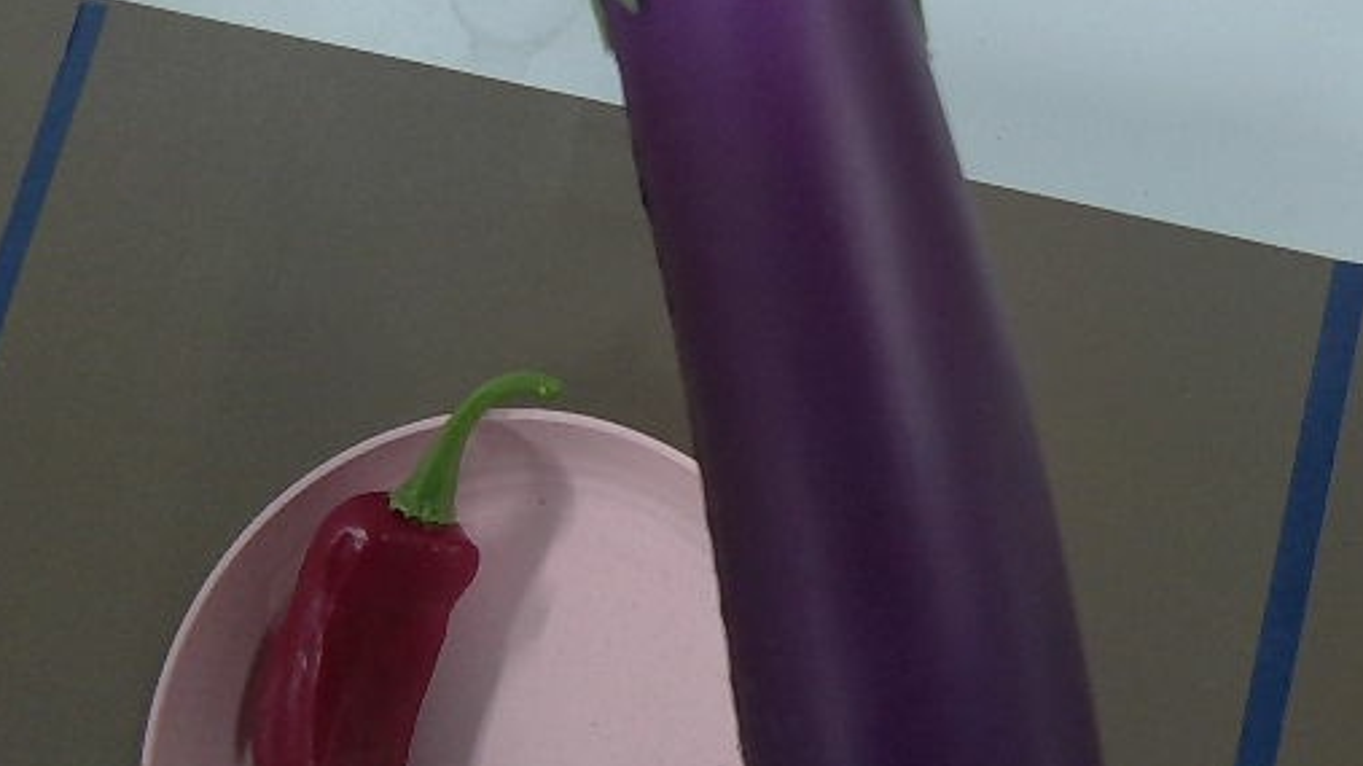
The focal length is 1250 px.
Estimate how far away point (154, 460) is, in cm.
38.4
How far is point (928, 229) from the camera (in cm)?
10.7
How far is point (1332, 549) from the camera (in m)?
0.34
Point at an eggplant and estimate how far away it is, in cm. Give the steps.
Pixel: (896, 603)
Edges: (681, 364), (995, 303)
Size in the image = sqrt((995 - 681)^2 + (364 - 303)^2) = 320 px
True size ≈ 2.8 cm
Distance from the camera = focal length * true size / size in the image = 1250 * 2.8 / 320 = 10.9 cm
